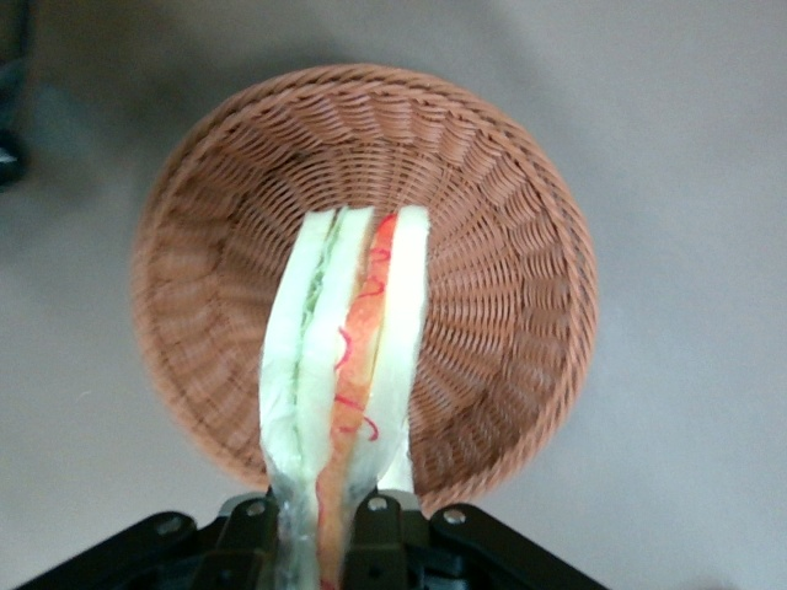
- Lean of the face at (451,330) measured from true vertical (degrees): 84°
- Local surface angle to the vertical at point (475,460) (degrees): 24°
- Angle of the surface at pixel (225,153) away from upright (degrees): 32°
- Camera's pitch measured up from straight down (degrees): 14°
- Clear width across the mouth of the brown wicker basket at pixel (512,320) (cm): 27 cm
